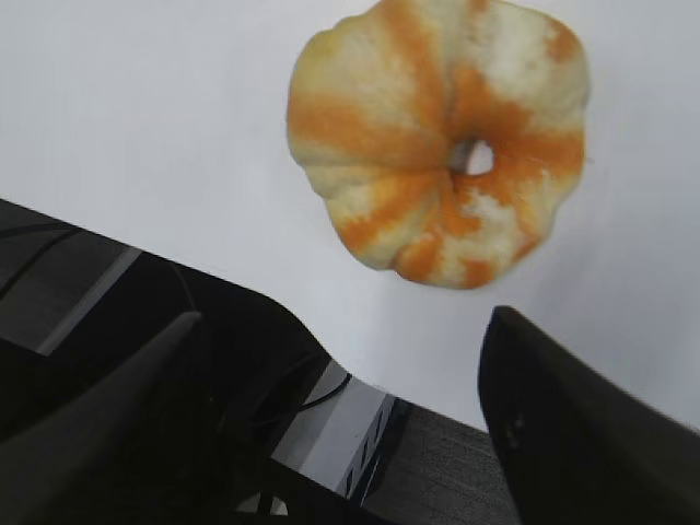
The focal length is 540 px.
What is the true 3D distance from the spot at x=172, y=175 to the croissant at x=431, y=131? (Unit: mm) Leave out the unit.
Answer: 122
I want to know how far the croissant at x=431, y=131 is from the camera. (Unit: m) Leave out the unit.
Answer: 0.158
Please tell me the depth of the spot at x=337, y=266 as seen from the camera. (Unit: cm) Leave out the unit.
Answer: 21.9
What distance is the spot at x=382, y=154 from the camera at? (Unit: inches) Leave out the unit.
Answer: 6.2
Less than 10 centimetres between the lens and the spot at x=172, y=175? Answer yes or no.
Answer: No.
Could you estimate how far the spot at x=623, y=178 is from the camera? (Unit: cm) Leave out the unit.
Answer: 18.8
